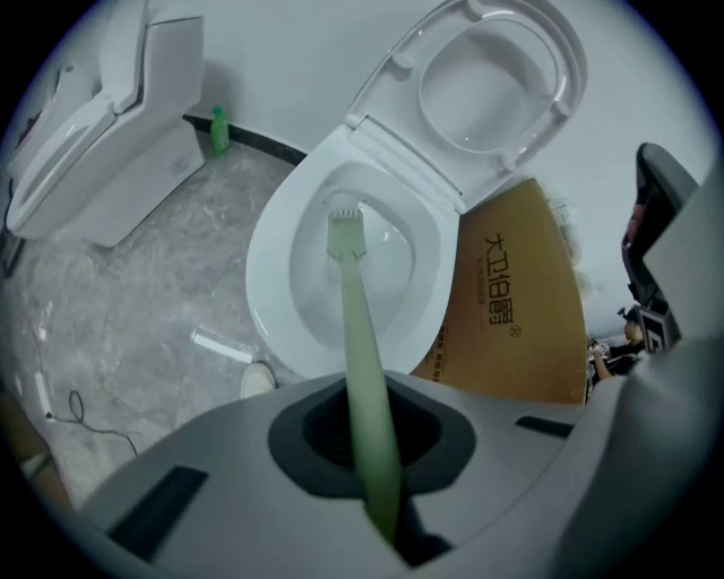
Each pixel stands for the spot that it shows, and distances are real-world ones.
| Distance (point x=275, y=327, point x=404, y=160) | 39.9 centimeters |
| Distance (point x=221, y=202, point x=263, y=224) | 60.1 centimeters |
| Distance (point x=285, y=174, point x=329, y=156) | 57.3 centimeters |
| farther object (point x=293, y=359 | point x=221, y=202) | Point x=221, y=202 |
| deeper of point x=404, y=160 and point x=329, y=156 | Point x=404, y=160 |
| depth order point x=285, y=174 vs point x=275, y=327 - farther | Point x=285, y=174 |
